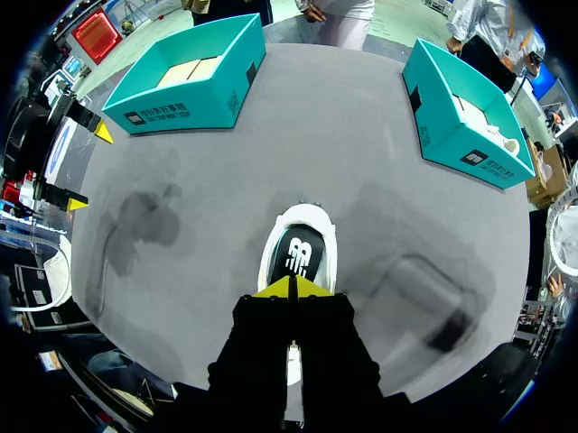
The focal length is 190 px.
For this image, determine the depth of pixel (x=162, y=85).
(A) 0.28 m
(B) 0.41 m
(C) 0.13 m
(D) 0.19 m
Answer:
B
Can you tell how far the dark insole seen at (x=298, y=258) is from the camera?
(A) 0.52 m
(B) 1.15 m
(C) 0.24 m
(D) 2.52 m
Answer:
C
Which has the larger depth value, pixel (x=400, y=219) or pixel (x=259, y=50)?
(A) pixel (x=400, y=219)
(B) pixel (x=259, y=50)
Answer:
B
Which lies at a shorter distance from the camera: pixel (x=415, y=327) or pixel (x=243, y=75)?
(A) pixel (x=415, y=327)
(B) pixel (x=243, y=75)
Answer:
A
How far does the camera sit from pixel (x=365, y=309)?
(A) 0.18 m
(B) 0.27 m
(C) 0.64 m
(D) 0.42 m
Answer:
B
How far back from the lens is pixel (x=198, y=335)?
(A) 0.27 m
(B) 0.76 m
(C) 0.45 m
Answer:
A
